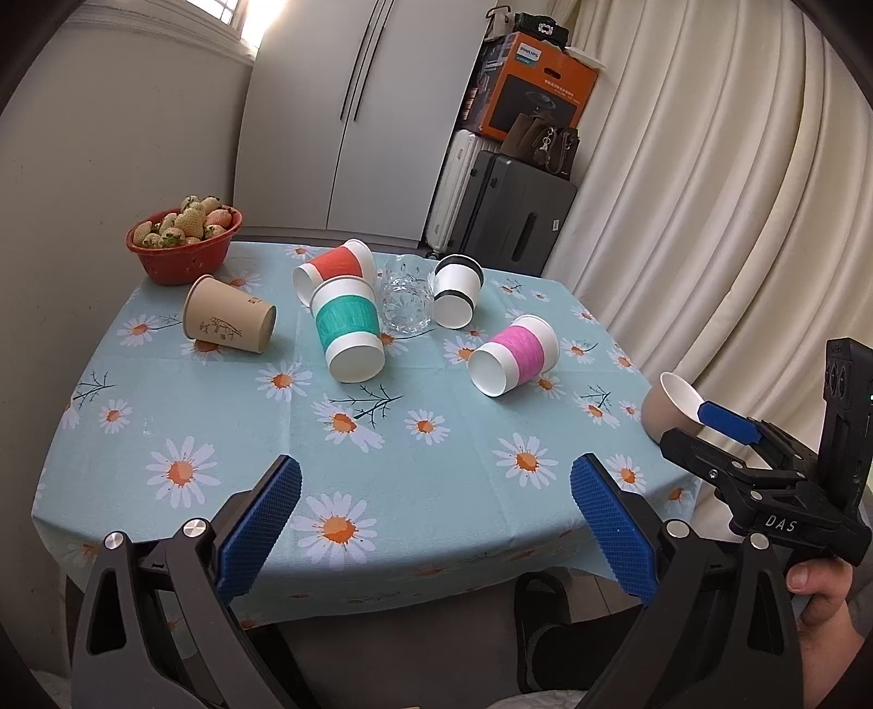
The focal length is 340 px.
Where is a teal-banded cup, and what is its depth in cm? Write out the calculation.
Location: (344, 301)
Edges: (318, 334), (378, 324)
Apparent span = sqrt((378 - 318)**2 + (334 - 324)**2) = 61 px
Actual span ~ 6.0 cm
Depth = focal length * actual span / apparent span = 340 * 6.0 / 61 = 33.4 cm
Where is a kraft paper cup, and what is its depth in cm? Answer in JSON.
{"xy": [219, 313], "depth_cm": 27.4}
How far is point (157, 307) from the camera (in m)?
0.32
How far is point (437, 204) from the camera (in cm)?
159.0
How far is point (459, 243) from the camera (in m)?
1.43
